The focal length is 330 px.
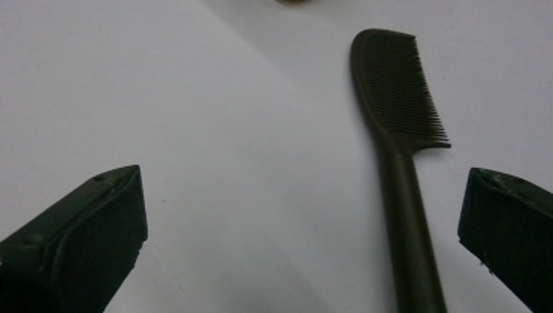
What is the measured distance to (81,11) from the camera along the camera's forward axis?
228mm

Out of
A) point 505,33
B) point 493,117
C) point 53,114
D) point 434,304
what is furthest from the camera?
point 505,33

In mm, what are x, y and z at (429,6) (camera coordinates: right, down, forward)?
(125, -122, 265)

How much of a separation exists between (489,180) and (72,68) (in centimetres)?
22.4

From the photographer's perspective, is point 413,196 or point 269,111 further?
point 269,111

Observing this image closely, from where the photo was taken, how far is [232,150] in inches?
6.98

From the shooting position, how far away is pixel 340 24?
9.60 inches

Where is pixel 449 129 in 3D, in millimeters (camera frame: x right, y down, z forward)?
(105, -16, 198)

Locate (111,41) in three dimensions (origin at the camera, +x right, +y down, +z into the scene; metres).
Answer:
(-0.110, -0.077, 0.215)

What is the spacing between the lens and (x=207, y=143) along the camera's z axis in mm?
178

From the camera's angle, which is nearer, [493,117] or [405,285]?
[405,285]

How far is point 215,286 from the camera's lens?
0.14 metres

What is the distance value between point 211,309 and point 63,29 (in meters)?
0.21

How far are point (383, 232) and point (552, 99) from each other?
0.545 feet

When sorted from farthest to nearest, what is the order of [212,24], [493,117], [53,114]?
[212,24] → [493,117] → [53,114]

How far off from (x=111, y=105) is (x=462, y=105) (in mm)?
217

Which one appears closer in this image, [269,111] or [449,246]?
[449,246]

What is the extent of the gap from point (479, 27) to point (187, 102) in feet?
0.76

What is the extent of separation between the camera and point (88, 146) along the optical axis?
0.17 meters

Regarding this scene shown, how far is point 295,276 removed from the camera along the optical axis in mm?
145

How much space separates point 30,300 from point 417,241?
14.1 centimetres

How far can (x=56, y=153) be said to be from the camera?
16.7cm

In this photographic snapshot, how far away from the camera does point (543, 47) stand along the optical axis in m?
0.25
